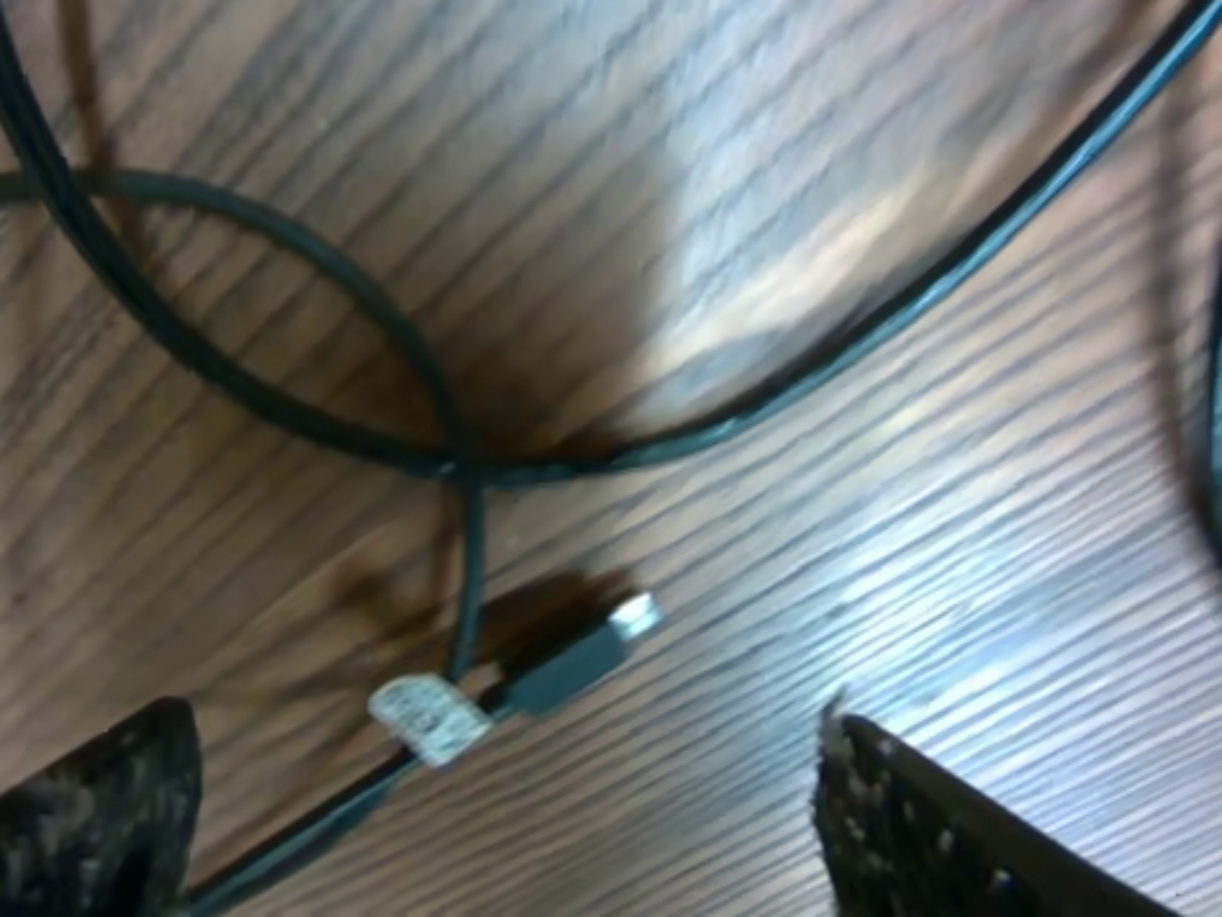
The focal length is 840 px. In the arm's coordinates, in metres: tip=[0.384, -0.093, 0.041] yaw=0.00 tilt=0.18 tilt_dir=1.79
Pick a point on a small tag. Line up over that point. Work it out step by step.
Small tag: pixel (424, 710)
Where the gripper would land: (527, 575)
Offset right in the picture ≈ -0.016 m
Offset up in the picture ≈ -0.021 m
Picture right, in the arm's axes = (cos(yaw), sin(yaw)) = (cos(0.00), sin(0.00)) = (1.000, 0.000)
Picture up, in the arm's axes = (-sin(yaw), cos(yaw)) = (0.000, 1.000)
Move = offset right * picture right + offset up * picture up = -0.016 * (1.000, 0.000) + (-0.021) * (0.000, 1.000) = (-0.016, -0.021) m
Target = tip + move = (0.384, -0.093) + (-0.016, -0.021) = (0.368, -0.114) m
Distance to move = sqrt((-0.016)^2 + (-0.021)^2) = 0.026 m
Lined up before the move (within 0.02 m)? 0.026 >= 0.02, so no
